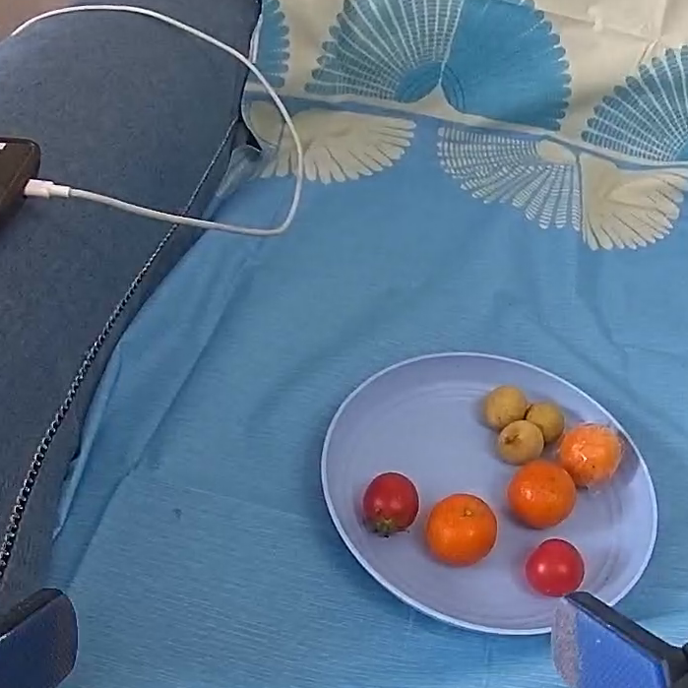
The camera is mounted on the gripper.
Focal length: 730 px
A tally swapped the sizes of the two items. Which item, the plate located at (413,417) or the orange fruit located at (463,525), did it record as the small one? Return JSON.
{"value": "the plate"}
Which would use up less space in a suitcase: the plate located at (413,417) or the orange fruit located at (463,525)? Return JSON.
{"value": "the orange fruit"}
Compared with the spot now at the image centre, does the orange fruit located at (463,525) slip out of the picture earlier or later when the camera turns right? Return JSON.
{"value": "later"}
